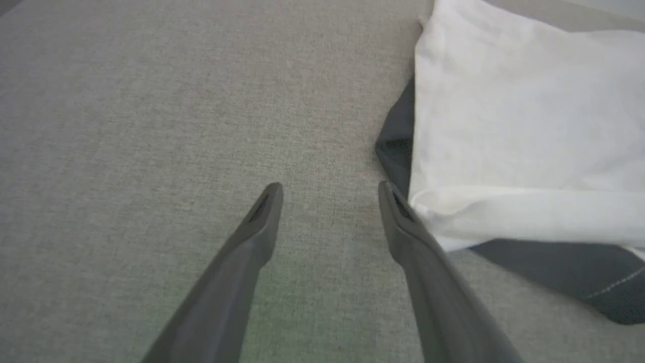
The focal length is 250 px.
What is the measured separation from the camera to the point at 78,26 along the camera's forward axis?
7.51 inches

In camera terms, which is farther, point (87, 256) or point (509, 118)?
point (509, 118)

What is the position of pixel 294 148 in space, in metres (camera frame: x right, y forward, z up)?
(-0.016, 0.144, 0.014)

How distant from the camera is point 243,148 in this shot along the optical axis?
0.463ft

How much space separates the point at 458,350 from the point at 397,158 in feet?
0.337

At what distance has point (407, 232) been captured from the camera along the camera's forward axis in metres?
0.087

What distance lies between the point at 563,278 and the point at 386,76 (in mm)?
154

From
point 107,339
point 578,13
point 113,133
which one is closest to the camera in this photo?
point 107,339

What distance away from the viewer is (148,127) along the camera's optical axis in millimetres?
144

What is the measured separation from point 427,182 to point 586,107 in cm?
13.5

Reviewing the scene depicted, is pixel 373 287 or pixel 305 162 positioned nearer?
pixel 373 287

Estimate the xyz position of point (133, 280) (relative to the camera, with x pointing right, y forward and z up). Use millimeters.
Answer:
(-85, 109, -49)

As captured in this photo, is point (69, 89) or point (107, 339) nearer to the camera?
point (107, 339)

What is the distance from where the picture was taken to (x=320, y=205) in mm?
130

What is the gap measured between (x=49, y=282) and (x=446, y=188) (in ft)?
0.646

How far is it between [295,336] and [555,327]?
0.120 metres

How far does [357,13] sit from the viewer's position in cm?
22.0

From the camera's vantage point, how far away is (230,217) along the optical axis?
124 mm

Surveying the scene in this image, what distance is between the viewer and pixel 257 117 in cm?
15.2

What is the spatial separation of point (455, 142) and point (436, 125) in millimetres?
15

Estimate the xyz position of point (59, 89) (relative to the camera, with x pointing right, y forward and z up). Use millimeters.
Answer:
(-175, 156, 55)

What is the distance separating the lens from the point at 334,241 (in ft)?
0.404

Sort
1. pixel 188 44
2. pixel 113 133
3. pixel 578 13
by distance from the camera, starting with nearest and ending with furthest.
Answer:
pixel 113 133 < pixel 188 44 < pixel 578 13
